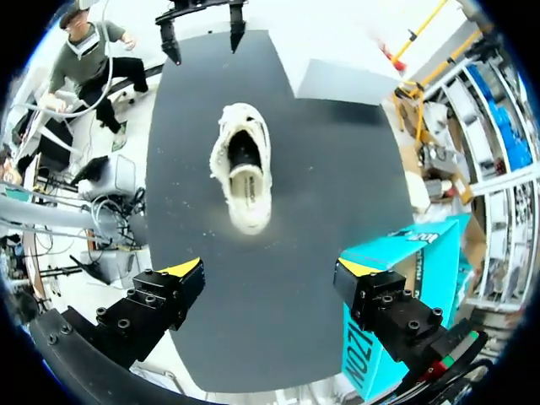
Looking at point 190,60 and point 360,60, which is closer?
point 360,60

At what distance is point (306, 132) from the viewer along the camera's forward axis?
38.8 centimetres

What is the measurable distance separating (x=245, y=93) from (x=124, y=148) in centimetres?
128.3

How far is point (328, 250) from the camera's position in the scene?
13.95 inches

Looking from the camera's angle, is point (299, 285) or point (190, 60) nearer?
point (299, 285)

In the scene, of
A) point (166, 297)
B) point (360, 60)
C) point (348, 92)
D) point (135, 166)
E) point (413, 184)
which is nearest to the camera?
point (166, 297)

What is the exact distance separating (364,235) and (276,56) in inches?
22.41

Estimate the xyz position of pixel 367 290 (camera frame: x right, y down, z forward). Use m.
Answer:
(0.043, 0.040, 0.063)

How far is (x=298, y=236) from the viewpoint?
0.35 metres

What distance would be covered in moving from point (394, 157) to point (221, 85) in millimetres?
518

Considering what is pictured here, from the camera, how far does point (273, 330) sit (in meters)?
0.31

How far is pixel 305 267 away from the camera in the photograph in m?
0.34

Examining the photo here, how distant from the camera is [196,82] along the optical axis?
0.38m

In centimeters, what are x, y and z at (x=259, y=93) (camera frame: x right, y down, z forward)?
(-2.7, -26.8, 39.1)

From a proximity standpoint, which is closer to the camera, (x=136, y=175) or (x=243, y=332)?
(x=243, y=332)

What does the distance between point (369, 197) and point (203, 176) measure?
0.38 m

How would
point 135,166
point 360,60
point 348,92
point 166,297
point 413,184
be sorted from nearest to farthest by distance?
point 166,297, point 360,60, point 348,92, point 135,166, point 413,184

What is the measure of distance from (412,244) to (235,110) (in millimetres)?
422

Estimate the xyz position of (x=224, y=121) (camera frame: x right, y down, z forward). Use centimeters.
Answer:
(-8.9, -15.1, 31.4)

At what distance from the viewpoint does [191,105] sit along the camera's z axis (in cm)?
36.7

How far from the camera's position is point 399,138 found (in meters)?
1.33

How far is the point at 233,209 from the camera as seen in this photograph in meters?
0.30

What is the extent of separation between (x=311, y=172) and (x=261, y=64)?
354 millimetres
